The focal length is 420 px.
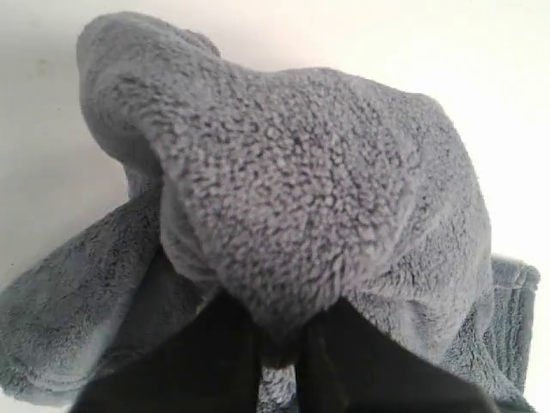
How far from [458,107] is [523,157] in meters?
0.072

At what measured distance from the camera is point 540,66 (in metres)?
0.402

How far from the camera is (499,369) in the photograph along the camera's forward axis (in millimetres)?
319

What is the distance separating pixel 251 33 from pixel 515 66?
0.807ft

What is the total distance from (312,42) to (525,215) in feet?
0.762

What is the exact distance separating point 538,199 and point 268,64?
0.257 m

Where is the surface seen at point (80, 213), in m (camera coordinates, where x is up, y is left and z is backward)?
(-0.017, 0.133, -0.293)

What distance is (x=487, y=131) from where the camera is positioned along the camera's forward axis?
1.225ft

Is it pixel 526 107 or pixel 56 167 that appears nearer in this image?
pixel 56 167

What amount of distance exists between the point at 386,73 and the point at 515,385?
0.865 ft

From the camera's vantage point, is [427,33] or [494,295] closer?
[494,295]

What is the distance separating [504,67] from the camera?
394 millimetres

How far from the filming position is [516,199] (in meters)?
0.363

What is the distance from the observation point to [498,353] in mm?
323

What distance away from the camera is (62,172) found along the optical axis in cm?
29.6

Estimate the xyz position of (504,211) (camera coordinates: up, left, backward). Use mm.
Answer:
(-19, -193, -358)

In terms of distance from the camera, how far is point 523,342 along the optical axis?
0.327 meters

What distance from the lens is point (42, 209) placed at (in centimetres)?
28.9

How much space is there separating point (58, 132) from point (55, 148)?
0.012 meters

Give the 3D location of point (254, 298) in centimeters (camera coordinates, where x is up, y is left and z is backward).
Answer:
(-2.2, 0.4, -8.5)
